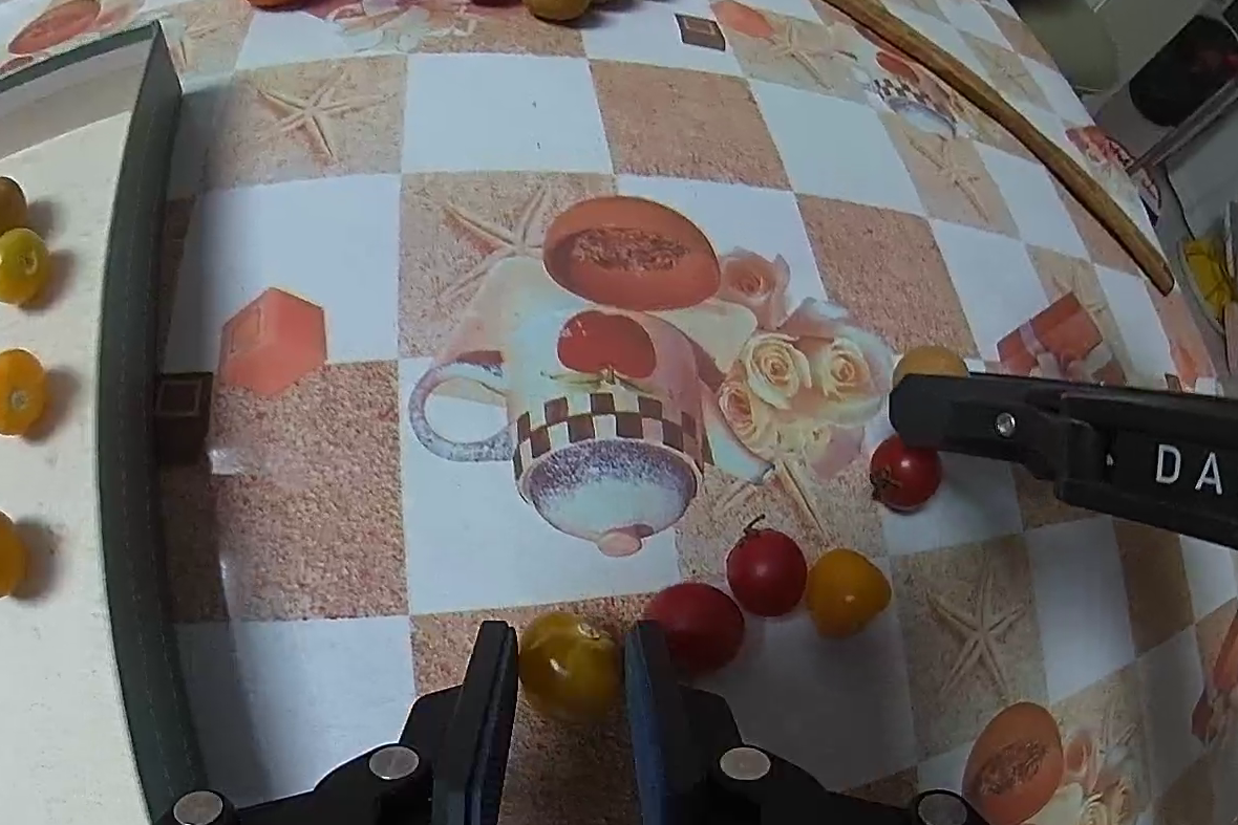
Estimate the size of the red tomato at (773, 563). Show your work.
True size ≈ 2.0 cm
Edge pixels: (742, 605), (792, 539)
Size in the image = √((792 - 742)² + (605 - 539)²) = 83 px
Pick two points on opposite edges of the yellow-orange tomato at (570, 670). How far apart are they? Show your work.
True size ≈ 2.3 cm
Edge pixels: (570, 612), (570, 720)
Size in the image = 720 - 612 = 108 px
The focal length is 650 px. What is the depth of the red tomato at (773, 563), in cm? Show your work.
Depth = focal length × true size / size in the image = 650 × 2.0 / 83 = 15.7 cm
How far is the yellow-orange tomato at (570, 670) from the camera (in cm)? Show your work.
Depth = focal length × true size / size in the image = 650 × 2.3 / 108 = 13.8 cm
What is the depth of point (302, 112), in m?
0.178
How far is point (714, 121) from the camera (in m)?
0.208
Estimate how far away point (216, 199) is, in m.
0.164
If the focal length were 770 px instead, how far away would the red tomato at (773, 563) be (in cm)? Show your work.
Depth = focal length × true size / size in the image = 770 × 2.0 / 83 = 18.6 cm
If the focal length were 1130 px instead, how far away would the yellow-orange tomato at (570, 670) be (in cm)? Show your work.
Depth = focal length × true size / size in the image = 1130 × 2.3 / 108 = 24.1 cm
